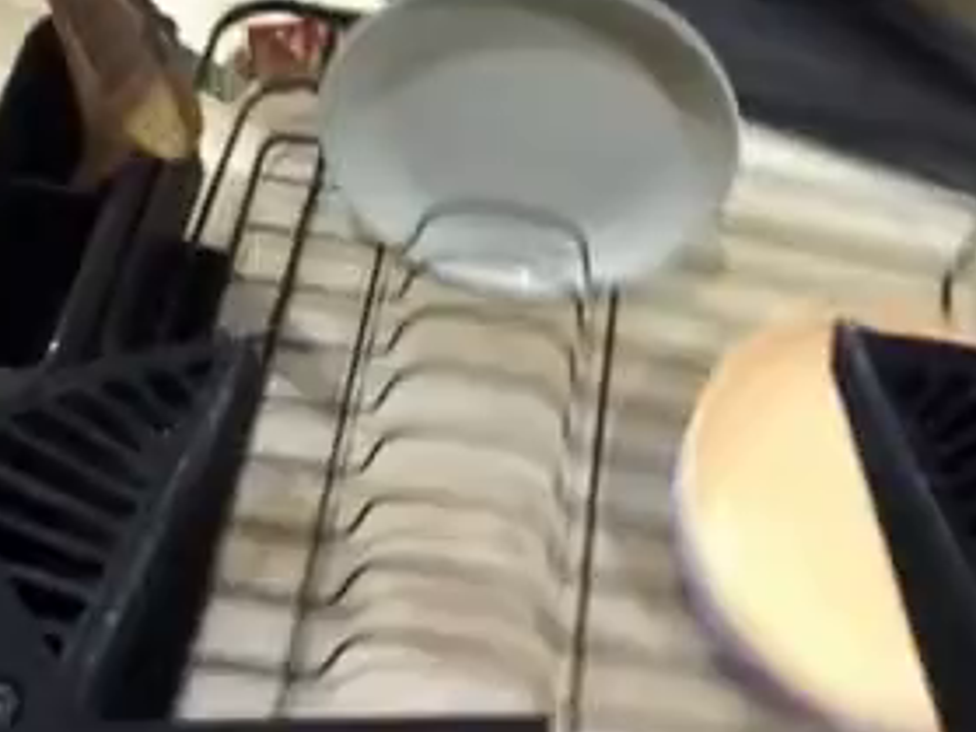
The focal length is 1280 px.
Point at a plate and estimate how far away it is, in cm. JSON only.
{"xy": [529, 124], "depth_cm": 54.5}
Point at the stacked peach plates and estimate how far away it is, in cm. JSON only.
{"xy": [799, 516], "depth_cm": 51.2}
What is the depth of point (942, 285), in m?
0.633
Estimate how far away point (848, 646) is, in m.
0.485
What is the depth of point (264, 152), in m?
0.612
